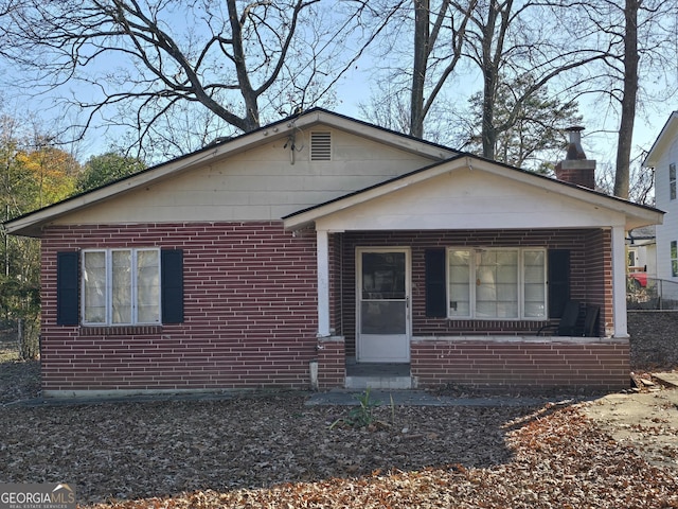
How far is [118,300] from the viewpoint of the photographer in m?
11.0

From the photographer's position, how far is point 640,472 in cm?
611

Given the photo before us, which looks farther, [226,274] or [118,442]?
[226,274]

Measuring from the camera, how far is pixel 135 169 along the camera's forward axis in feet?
75.8

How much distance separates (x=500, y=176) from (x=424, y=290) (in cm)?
297

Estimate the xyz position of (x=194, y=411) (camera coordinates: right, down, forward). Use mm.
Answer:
(-2078, 2260, 9445)

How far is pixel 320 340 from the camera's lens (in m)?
10.4

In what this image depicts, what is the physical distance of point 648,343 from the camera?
1528 centimetres

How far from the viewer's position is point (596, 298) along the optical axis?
1085 centimetres

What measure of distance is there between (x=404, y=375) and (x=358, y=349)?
1.71 meters

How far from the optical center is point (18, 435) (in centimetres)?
833

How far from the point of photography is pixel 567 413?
8711mm

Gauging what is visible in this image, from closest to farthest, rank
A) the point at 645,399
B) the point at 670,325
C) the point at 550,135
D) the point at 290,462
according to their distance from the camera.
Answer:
the point at 290,462, the point at 645,399, the point at 670,325, the point at 550,135

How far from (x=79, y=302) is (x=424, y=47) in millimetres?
15175

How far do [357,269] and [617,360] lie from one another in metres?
4.65

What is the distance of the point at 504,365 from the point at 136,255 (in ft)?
20.6

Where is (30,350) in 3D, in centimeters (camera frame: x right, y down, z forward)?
(-805, 250, 1714)

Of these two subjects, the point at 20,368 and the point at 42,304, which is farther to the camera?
the point at 20,368

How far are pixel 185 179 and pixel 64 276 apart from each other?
2592 mm

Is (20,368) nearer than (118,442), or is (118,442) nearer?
(118,442)

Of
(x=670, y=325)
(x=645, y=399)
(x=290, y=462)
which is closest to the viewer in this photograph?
(x=290, y=462)

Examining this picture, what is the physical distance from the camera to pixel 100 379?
10984 mm

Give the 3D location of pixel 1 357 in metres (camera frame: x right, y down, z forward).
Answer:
(-8.76, 2.68, 17.06)
